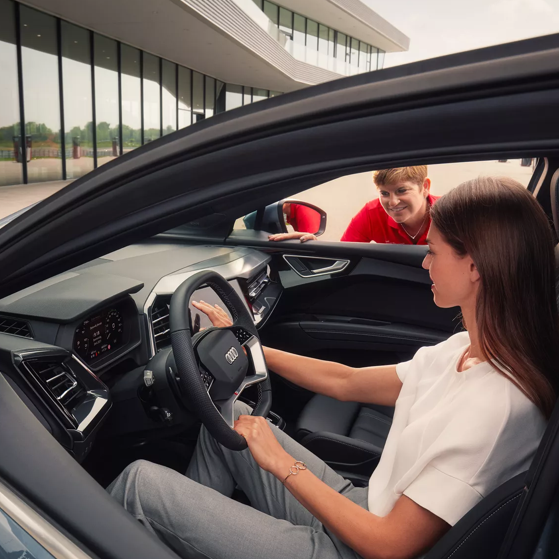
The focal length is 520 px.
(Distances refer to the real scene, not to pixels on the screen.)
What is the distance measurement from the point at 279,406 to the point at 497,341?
181cm

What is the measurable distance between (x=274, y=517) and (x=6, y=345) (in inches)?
30.4

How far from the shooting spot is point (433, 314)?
2876mm

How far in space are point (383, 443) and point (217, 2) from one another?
37.4 feet

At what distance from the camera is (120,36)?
40.0ft

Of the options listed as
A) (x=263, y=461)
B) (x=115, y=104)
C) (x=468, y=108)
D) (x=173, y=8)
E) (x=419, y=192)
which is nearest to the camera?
(x=468, y=108)

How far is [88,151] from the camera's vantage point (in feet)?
39.3

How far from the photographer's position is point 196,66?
54.9ft

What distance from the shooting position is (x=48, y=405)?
49.3 inches

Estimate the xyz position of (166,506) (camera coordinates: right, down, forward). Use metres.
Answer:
(-0.25, 0.51, 1.16)

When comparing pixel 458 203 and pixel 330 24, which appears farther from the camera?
pixel 330 24

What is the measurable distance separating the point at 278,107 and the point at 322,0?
25.5 m

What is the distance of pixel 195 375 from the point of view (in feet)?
4.03

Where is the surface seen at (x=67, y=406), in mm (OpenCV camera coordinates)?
(-548, 329, 1345)

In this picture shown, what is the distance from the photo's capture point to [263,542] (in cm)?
109

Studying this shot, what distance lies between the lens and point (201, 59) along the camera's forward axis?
15.5 m

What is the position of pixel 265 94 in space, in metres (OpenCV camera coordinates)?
(-0.66, -8.77, 24.85)

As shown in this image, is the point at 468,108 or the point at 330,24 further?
the point at 330,24

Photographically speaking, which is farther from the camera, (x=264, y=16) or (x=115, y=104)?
(x=264, y=16)

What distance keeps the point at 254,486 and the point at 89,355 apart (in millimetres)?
662

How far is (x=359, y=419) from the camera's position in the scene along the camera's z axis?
215 centimetres

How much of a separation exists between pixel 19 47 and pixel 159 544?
434 inches

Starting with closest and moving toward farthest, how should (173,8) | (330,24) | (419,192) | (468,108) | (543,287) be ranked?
(468,108), (543,287), (419,192), (173,8), (330,24)
